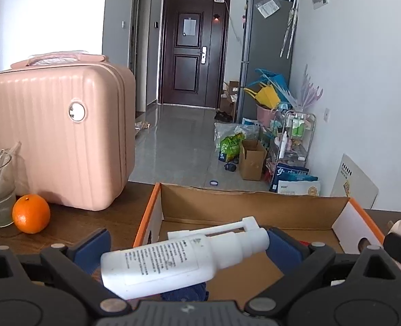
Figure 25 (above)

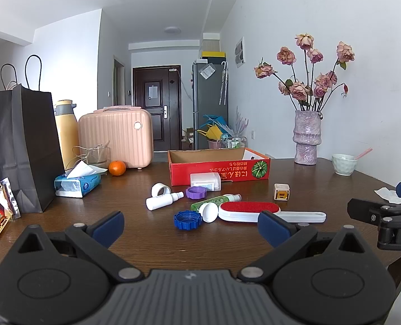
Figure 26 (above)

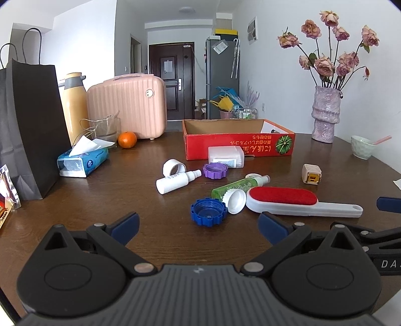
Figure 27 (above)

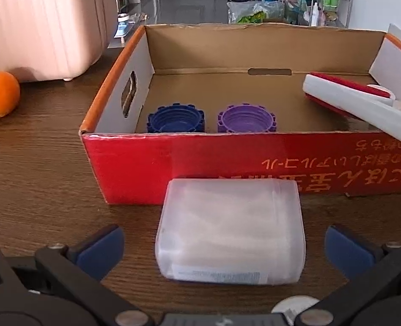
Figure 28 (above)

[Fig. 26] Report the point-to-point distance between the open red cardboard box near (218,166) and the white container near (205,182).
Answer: 3.4 inches
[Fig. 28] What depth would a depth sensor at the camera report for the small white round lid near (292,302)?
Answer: 6.5 inches
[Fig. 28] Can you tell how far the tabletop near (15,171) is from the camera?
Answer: 10.8 inches
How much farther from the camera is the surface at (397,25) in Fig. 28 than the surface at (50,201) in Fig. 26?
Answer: 24.3 inches
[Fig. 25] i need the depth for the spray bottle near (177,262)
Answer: 4.7 inches
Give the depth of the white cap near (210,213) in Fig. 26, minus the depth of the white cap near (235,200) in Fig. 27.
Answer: 4.9 inches
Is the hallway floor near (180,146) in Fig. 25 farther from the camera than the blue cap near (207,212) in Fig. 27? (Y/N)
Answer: Y
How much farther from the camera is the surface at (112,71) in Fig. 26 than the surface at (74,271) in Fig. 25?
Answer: 125.9 inches
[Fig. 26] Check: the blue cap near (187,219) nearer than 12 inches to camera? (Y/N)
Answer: N
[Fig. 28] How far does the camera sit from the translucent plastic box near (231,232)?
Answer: 6.8 inches
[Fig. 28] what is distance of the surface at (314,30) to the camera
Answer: 13.8 inches
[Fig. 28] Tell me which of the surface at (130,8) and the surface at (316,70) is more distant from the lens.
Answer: The surface at (130,8)
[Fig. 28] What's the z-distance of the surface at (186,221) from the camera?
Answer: 7.1 inches
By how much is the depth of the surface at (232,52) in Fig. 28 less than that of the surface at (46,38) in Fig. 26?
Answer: 74.4 inches
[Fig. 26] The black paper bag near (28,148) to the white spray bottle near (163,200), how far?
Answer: 14.2 inches
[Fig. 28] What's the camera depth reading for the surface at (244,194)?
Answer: 7.5 inches
